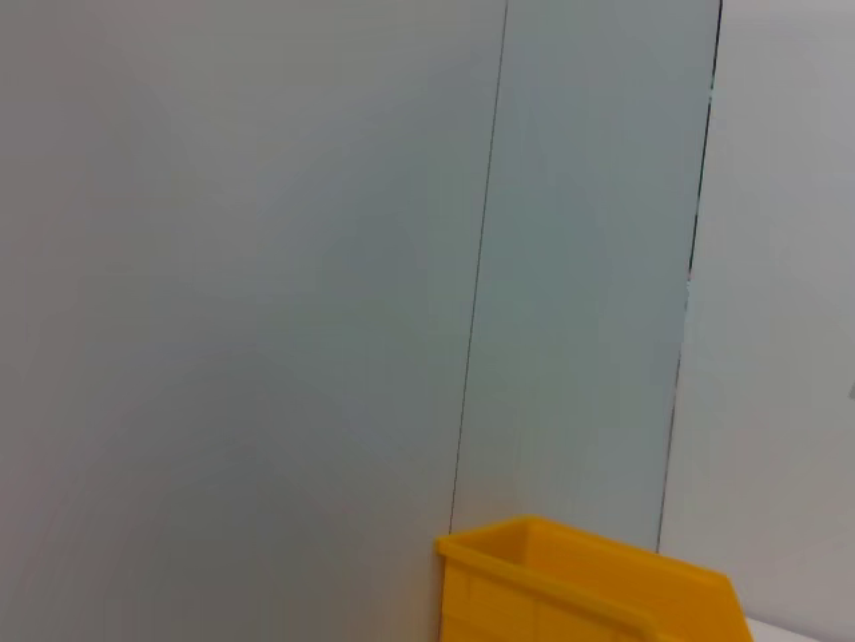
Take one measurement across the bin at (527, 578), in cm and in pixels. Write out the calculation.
Physical size ≈ 21.8 cm
Edges: (444, 579), (727, 579)
Size in pixels = 727 - 444 = 283 px
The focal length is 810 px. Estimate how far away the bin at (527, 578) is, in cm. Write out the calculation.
Depth = focal length · physical size / size in pixels = 810 · 21.8 / 283 = 62.4 cm
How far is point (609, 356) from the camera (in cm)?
83.6
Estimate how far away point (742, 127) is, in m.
0.921
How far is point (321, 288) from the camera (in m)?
0.529
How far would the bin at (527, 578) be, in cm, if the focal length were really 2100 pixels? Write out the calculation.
Depth = focal length · physical size / size in pixels = 2100 · 21.8 / 283 = 161.8 cm
